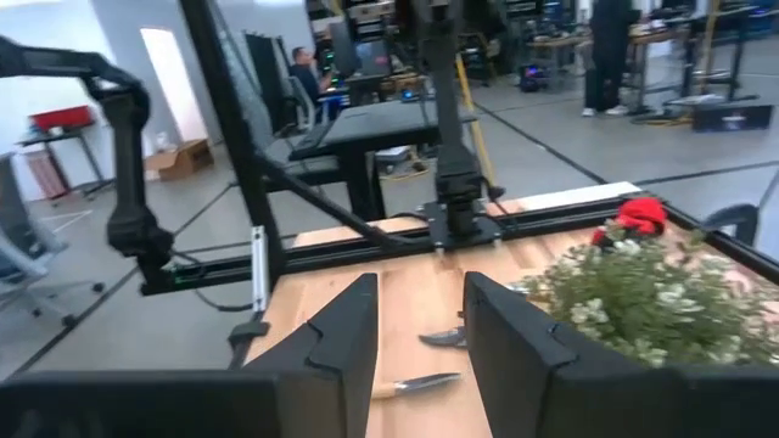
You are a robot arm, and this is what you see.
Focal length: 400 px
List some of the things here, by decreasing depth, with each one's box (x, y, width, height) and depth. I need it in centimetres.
cardboard box: [145, 140, 68, 41]; 558.4 cm
black table: [18, 125, 94, 76]; 537.0 cm
red toolbox: [30, 106, 64, 25]; 506.1 cm
black table: [290, 101, 151, 119]; 119.2 cm
red cloth: [592, 197, 75, 48]; 62.4 cm
knife with wooden handle: [371, 372, 89, 28]; 45.7 cm
green leafy plant: [522, 223, 257, 143]; 22.3 cm

